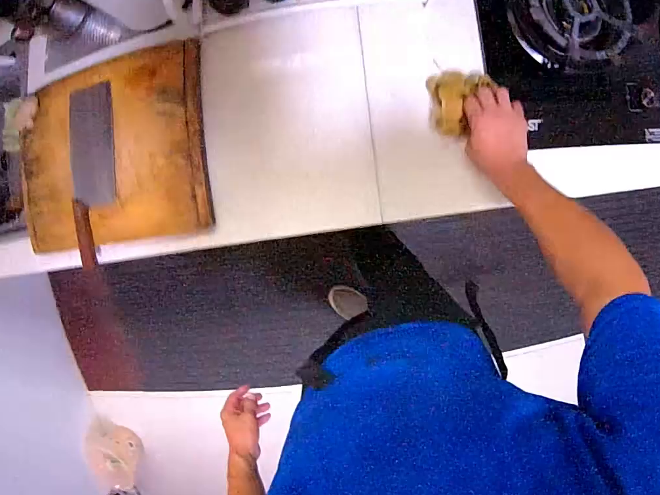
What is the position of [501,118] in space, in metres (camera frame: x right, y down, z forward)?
(0.242, -0.186, 0.519)

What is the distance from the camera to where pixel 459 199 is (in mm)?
625

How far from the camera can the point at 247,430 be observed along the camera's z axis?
61.1 centimetres

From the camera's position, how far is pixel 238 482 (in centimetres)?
51.8

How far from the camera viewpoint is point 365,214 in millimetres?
638

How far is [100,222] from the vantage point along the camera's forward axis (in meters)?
0.632

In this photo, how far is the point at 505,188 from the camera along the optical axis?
49.6 cm

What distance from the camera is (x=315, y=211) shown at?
0.638 metres

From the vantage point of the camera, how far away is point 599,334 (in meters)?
0.270

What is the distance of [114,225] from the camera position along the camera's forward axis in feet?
2.076
